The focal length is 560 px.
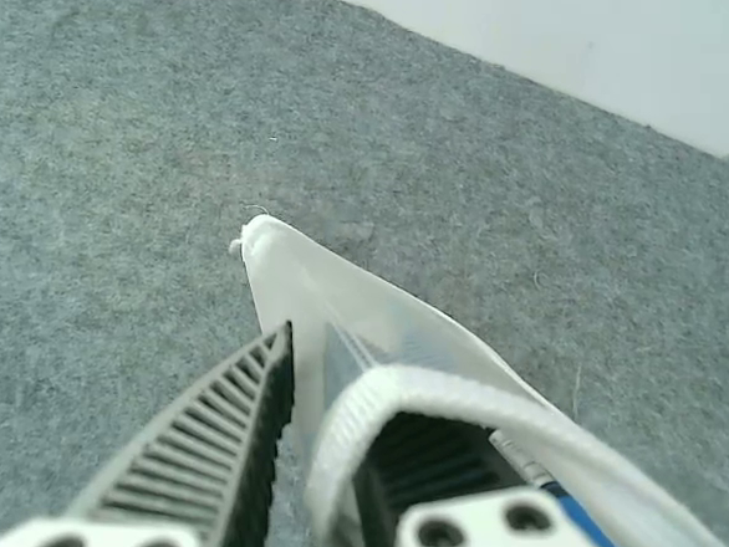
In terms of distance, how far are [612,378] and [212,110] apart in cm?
26.3

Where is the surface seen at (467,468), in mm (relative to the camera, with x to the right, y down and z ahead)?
(16, 31, 90)

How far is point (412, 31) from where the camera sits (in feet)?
1.266

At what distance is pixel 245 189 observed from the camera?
0.305 m

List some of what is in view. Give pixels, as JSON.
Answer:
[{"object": "pouch", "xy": [375, 322]}]

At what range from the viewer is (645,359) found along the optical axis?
297 millimetres

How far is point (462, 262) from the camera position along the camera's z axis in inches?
12.12

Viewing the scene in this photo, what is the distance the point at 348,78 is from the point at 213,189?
0.392 ft

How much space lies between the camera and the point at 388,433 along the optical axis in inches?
3.84

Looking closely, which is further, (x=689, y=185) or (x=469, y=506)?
(x=689, y=185)

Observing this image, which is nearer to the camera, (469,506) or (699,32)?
(469,506)

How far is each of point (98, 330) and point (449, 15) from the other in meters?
0.308

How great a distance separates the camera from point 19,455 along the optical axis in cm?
22.6

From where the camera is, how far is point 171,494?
0.267 feet

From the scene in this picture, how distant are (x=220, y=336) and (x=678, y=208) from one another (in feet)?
0.941

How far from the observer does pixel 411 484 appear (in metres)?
0.088

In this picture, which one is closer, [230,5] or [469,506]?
[469,506]

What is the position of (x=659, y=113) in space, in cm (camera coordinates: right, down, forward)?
(21.3, -11.5, 40.9)
